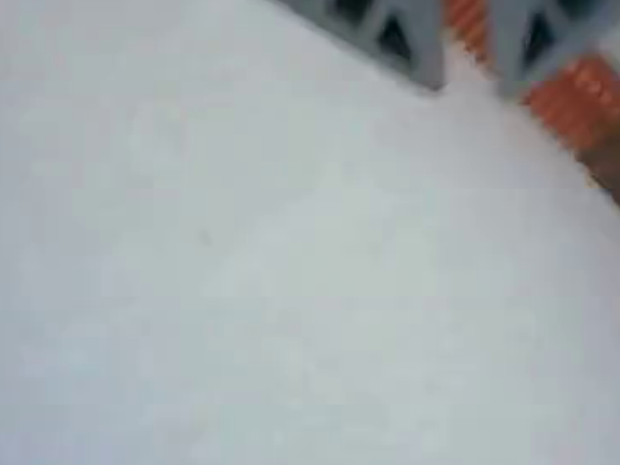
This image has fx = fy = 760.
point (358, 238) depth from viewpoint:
18 cm
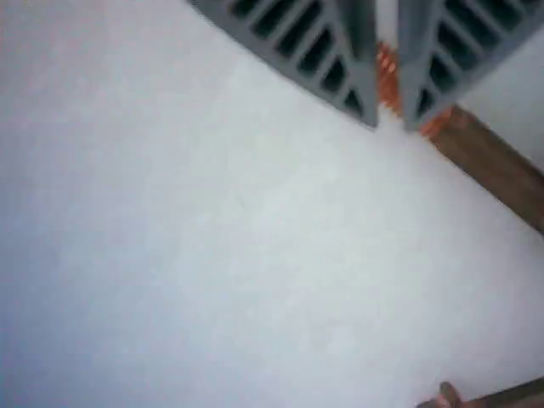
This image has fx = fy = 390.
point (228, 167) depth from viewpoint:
18 cm
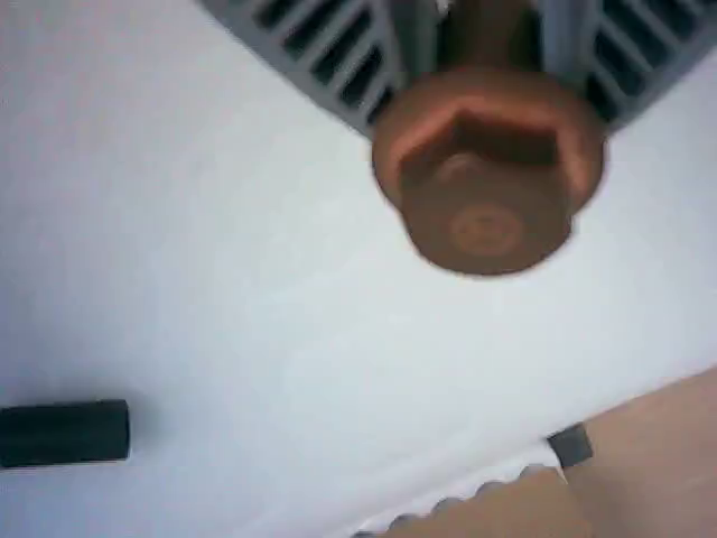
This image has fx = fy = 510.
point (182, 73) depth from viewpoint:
32 cm
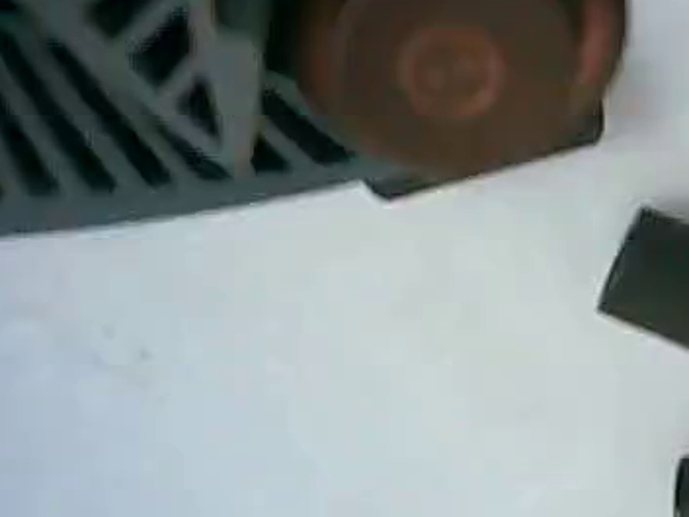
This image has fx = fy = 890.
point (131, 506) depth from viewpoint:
24 cm
